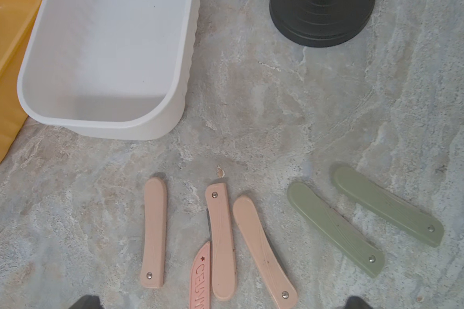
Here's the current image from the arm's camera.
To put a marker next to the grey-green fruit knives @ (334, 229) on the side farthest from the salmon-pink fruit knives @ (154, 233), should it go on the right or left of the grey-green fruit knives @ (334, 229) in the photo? right
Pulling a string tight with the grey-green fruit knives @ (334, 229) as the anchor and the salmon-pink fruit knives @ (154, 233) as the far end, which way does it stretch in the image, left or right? left
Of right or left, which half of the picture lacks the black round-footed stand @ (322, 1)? left
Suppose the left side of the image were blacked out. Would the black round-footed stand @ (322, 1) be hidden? no
